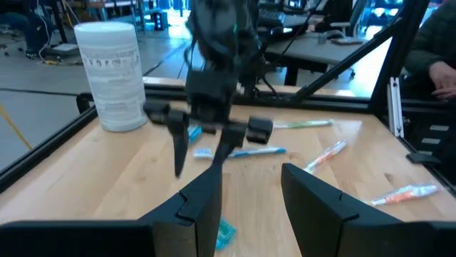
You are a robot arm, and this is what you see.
Should the end effector go left or right so it's aligned with the tall whitish canister at (x=107, y=38)? left
fingertips to the tall whitish canister at (x=107, y=38), forward component along the gripper's axis only, in inches? about 13.6 in
